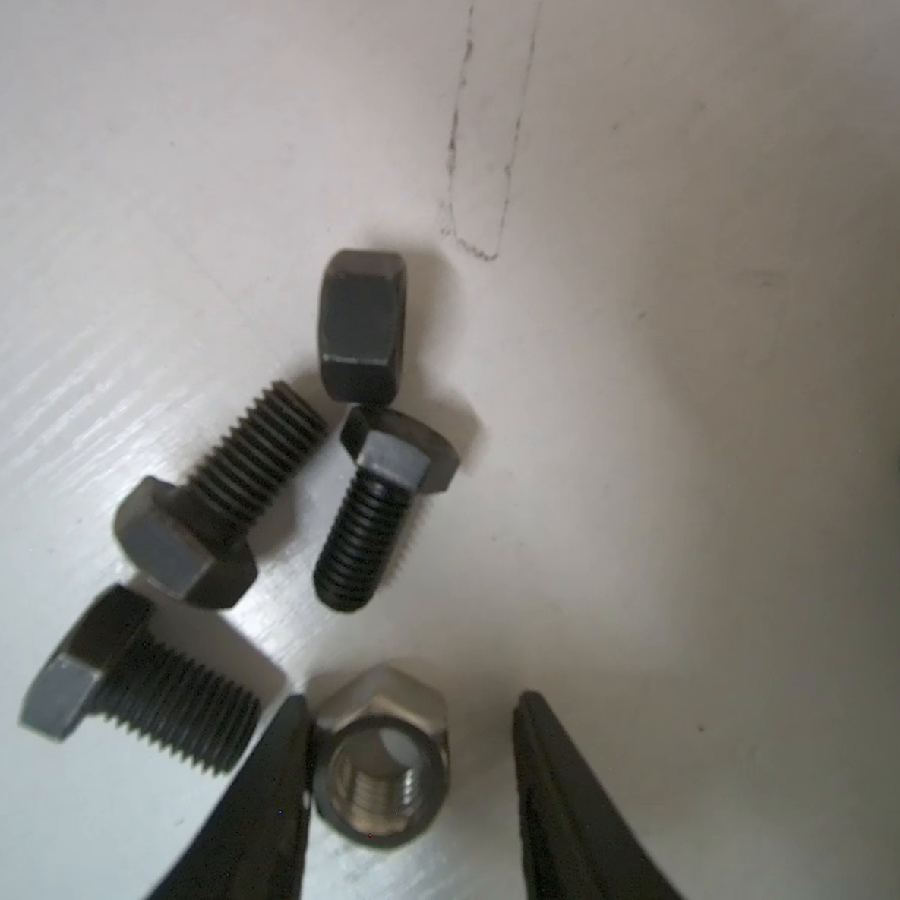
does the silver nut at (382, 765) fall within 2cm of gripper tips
Yep.
